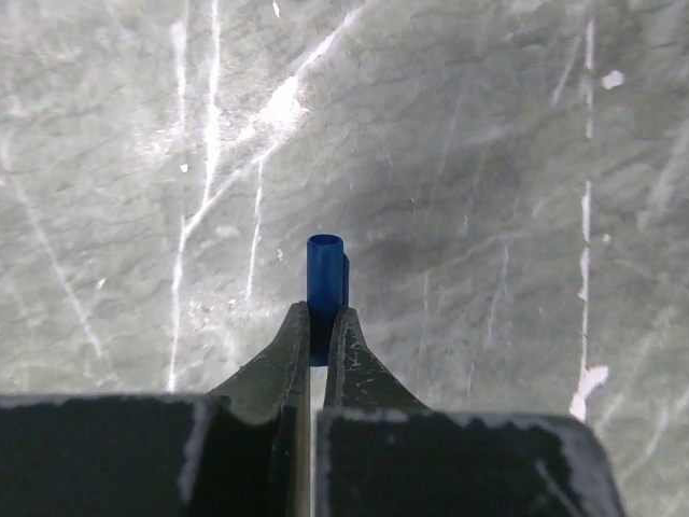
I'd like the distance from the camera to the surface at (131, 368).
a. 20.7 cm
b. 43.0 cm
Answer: a
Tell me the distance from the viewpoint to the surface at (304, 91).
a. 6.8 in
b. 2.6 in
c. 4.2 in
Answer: a
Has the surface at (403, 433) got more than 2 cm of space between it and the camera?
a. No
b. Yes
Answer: b
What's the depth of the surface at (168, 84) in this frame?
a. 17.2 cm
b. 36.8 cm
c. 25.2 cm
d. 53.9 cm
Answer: a
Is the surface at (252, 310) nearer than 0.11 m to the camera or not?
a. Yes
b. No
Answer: b
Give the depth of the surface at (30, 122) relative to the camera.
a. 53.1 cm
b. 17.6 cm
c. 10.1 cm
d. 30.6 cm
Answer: b
